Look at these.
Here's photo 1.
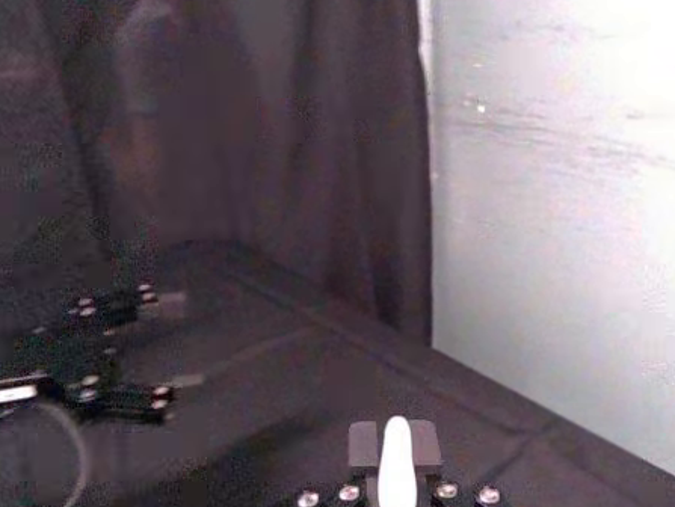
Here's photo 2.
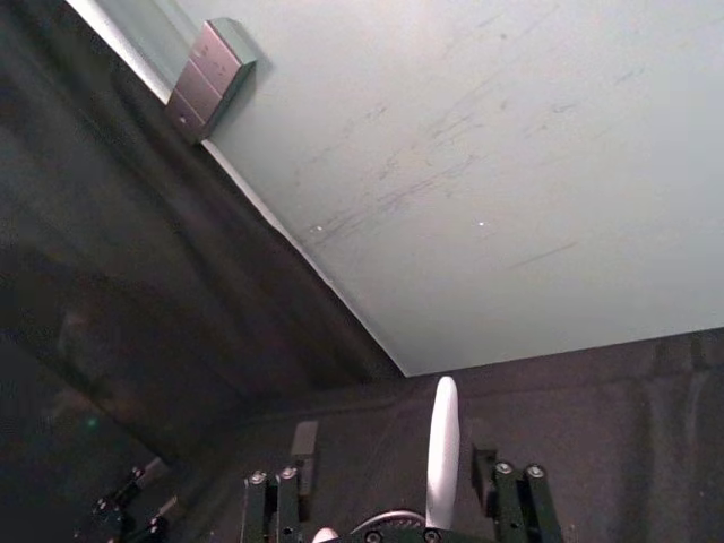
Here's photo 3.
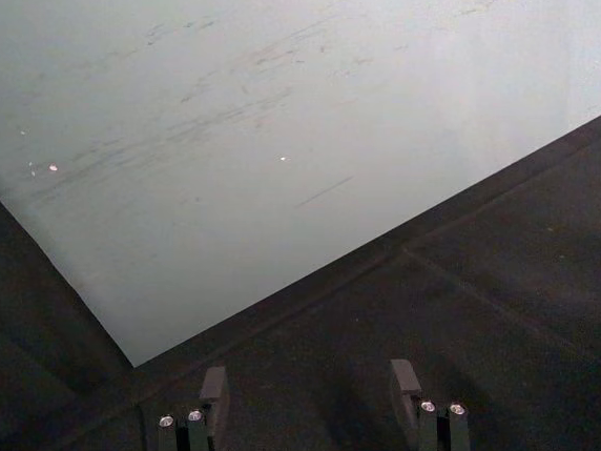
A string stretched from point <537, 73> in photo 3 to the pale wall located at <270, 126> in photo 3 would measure 59 centimeters.
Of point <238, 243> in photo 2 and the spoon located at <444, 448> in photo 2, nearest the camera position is the spoon located at <444, 448> in photo 2.
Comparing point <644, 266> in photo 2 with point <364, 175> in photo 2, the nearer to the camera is point <644, 266> in photo 2.
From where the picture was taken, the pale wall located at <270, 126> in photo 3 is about 69 centimeters away.
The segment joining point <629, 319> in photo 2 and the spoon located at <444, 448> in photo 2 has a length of 66 centimeters.
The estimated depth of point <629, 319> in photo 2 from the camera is 69 centimeters.
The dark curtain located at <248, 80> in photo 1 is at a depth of 84 centimeters.
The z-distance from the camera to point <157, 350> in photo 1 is 62 centimeters.
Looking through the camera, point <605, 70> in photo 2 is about 52 centimeters away.
